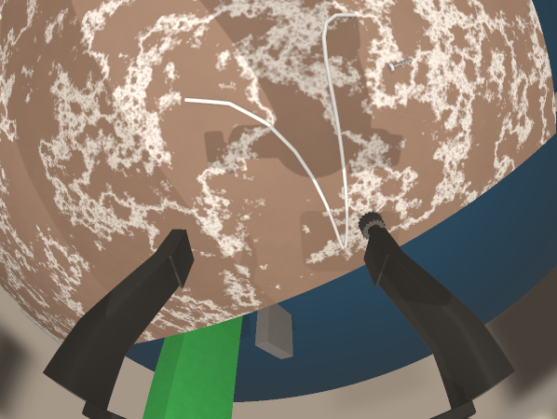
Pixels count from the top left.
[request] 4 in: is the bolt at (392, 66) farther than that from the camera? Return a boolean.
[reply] True
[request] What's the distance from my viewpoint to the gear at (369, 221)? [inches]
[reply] Roughly 9.2 in.
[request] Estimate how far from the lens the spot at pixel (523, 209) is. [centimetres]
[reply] Maybe 132.0 cm.
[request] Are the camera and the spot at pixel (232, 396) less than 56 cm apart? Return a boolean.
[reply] False
